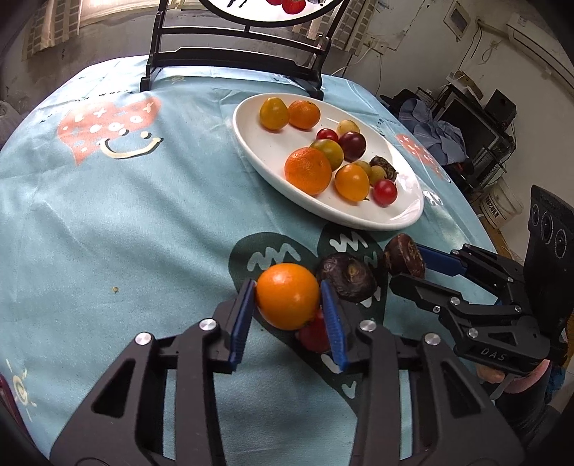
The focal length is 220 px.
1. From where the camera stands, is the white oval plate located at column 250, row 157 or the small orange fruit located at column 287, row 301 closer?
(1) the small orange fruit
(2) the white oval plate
1
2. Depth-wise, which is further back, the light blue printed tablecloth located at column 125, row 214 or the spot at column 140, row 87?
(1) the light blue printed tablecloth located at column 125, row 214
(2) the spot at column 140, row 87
2
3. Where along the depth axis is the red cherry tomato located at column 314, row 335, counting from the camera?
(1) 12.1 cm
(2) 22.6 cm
1
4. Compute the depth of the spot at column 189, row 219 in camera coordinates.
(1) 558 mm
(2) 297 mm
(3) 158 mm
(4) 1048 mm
3
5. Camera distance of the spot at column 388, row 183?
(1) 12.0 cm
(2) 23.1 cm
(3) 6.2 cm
2
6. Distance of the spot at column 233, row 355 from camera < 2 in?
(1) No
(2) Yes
1
